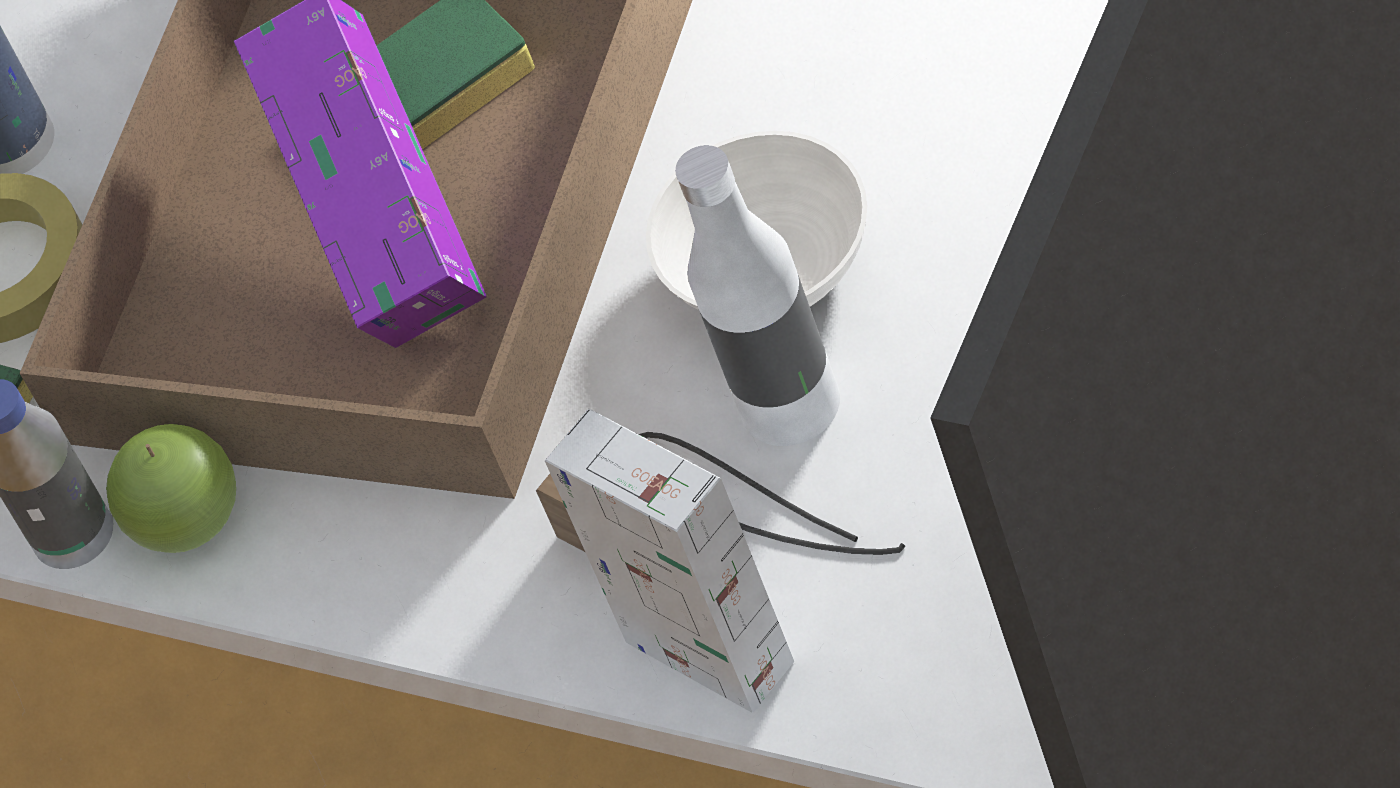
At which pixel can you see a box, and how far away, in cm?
(670,559), 272.3 cm

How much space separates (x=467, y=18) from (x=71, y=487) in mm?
409

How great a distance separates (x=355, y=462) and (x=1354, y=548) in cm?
61.5

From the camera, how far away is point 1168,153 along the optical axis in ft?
8.545

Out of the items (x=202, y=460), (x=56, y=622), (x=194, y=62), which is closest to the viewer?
(x=202, y=460)

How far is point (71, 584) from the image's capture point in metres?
2.995

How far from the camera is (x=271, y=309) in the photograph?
3.078 meters

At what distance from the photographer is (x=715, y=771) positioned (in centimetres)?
362.6

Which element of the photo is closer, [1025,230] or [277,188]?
[1025,230]

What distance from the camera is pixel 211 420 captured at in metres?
2.982

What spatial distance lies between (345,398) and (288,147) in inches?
6.10

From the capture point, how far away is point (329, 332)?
305.7 centimetres

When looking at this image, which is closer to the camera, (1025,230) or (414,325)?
(1025,230)

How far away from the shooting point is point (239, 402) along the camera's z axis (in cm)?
295.4

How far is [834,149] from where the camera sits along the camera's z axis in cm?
299.2

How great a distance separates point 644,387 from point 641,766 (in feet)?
2.345

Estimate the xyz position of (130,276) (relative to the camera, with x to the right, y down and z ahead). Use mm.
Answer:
(-352, -73, 3109)

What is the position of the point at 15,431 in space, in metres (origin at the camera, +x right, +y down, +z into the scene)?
(-0.397, 0.022, 2.911)
